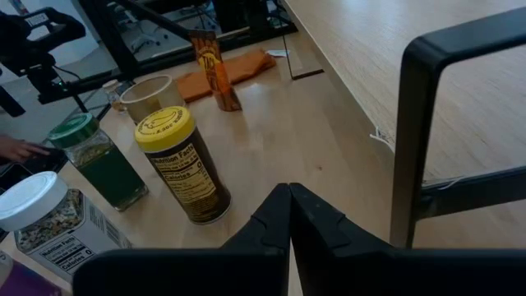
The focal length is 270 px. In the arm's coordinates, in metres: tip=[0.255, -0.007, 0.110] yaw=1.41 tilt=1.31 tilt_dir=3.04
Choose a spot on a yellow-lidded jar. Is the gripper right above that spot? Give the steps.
Yellow-lidded jar: pixel (168, 139)
Spot straight below the gripper: below the image
Gap right in the image ≈ -0.091 m
Gap up in the image ≈ 0.094 m
Image right, in the arm's axes = (cos(yaw), sin(yaw)) = (cos(1.41), sin(1.41)) = (0.160, 0.987)
Image up, in the arm's axes = (-sin(yaw), cos(yaw)) = (-0.987, 0.160)
Move = gap right * image right + gap up * image up = -0.091 * (0.160, 0.987) + 0.094 * (-0.987, 0.160) = (-0.107, -0.075) m
New position = tip + move = (0.255, -0.007) + (-0.107, -0.075) = (0.148, -0.082) m
Distance to move = sqrt((-0.107)^2 + (-0.075)^2) = 0.131 m
Lined up (within 0.02 m)? 0.131 >= 0.02, so no
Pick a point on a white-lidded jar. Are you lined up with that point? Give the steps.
White-lidded jar: pixel (62, 229)
Spot straight below the gripper: below the image
Gap right in the image ≈ -0.172 m
Gap up in the image ≈ 0.042 m
Image right, in the arm's axes = (cos(yaw), sin(yaw)) = (cos(1.41), sin(1.41)) = (0.160, 0.987)
Image up, in the arm's axes = (-sin(yaw), cos(yaw)) = (-0.987, 0.160)
Move = gap right * image right + gap up * image up = -0.172 * (0.160, 0.987) + 0.042 * (-0.987, 0.160) = (-0.069, -0.163) m
New position = tip + move = (0.255, -0.007) + (-0.069, -0.163) = (0.186, -0.170) m
Distance to move = sqrt((-0.069)^2 + (-0.163)^2) = 0.177 m
Lined up (within 0.02 m)? 0.177 >= 0.02, so no
